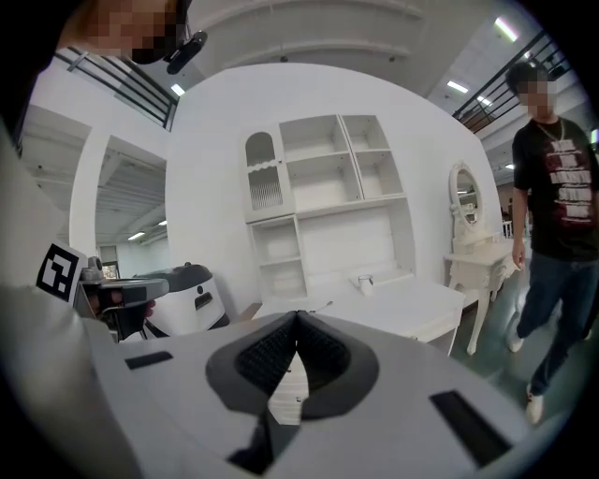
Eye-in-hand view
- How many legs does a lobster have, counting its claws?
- Ten
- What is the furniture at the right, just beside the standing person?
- A white dressing table
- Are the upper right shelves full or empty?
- Empty
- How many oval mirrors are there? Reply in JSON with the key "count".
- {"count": 1}
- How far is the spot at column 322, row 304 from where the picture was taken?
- 68.8 centimetres
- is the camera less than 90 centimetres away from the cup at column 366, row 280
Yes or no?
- Yes
